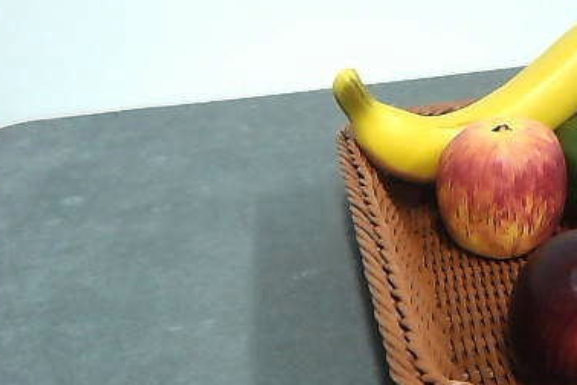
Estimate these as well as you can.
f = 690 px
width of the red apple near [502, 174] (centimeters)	6.5
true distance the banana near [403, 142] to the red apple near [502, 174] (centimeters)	7.1
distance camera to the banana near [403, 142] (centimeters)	39.1
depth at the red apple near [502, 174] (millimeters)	343
